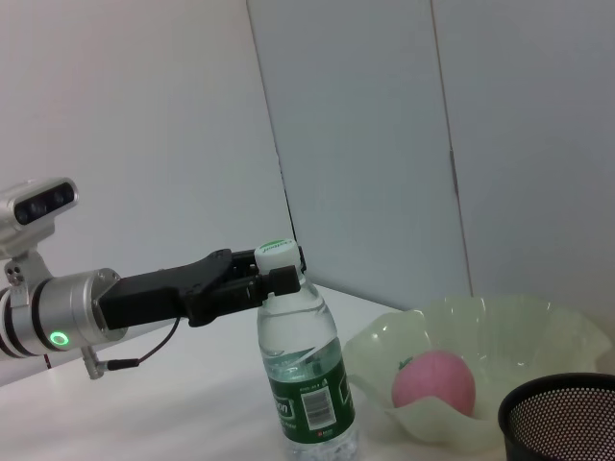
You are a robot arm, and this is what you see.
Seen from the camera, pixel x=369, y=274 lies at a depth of 0.787 m.
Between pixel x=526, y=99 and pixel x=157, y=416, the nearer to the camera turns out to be pixel x=526, y=99.
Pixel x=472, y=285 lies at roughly 0.611 m from the camera.
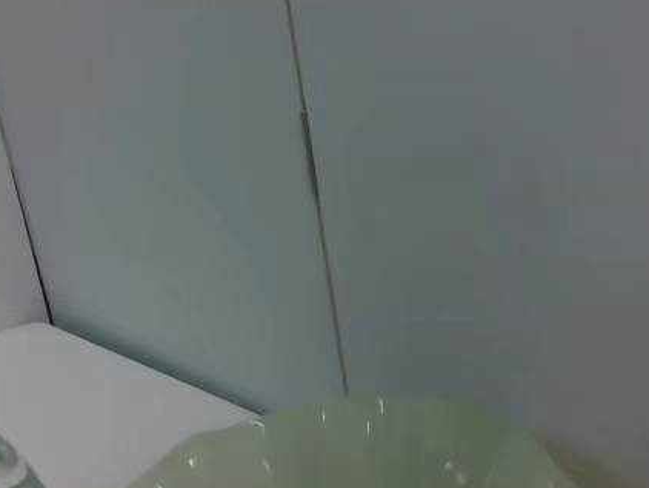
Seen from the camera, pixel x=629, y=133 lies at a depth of 0.347 m.
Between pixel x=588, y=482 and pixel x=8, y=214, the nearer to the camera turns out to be pixel x=588, y=482.
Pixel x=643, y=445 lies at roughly 0.389 m from the camera.
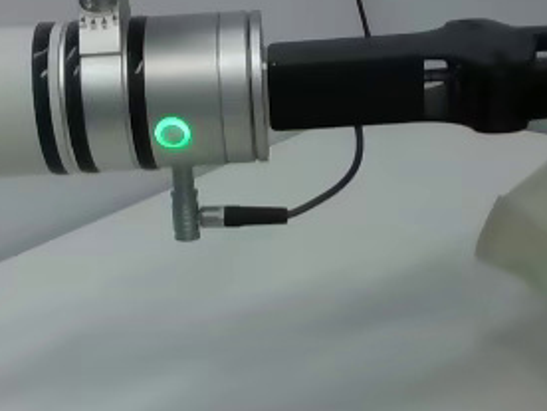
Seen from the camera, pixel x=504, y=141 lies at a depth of 0.793 m.
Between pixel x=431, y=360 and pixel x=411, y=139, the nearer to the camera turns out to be pixel x=431, y=360.
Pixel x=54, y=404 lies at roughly 0.602 m from the camera.
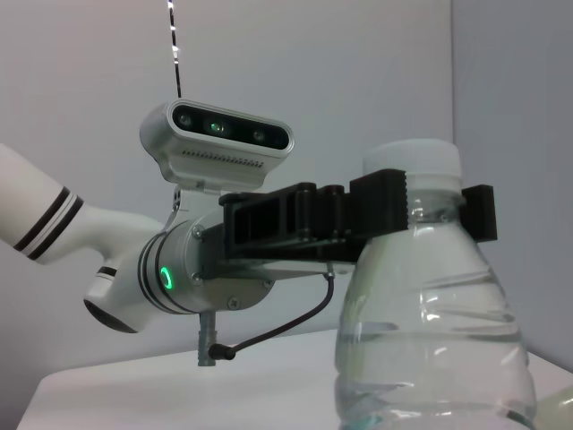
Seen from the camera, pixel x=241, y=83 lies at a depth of 0.747 m.
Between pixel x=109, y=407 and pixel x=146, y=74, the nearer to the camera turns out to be pixel x=109, y=407.
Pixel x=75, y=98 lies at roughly 0.693 m from the camera.
